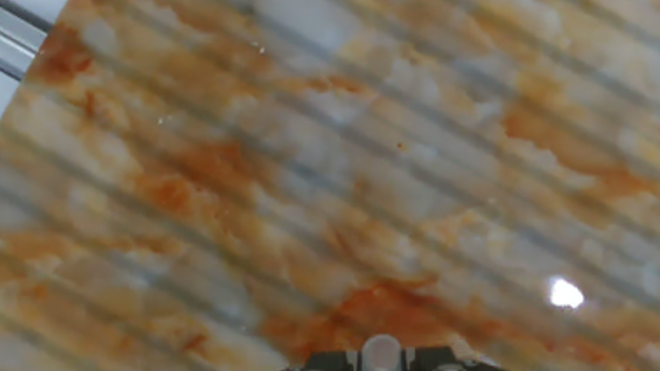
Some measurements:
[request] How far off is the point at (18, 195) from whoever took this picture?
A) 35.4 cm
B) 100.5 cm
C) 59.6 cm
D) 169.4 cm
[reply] C)
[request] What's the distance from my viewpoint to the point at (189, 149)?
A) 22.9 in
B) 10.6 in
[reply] A)
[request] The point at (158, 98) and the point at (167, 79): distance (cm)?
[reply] 1.5 cm
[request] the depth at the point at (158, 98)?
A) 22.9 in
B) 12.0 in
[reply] A)
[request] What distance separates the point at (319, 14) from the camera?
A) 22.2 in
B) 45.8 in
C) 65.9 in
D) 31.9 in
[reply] A)
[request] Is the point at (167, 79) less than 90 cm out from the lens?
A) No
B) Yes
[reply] B)
